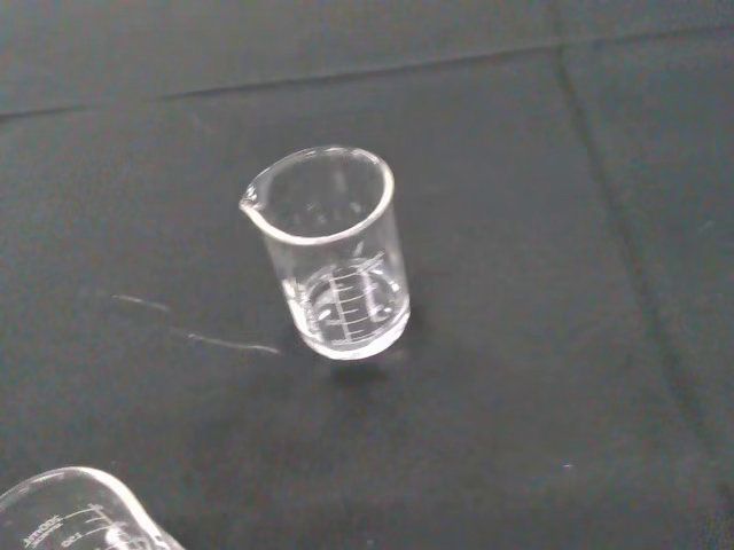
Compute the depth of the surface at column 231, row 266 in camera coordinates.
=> roughly 0.440m
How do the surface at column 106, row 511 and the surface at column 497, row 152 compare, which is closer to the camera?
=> the surface at column 106, row 511
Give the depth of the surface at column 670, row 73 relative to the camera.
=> roughly 0.504m
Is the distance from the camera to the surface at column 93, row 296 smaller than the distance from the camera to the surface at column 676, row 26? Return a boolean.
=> true
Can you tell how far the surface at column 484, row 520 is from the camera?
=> roughly 0.314m
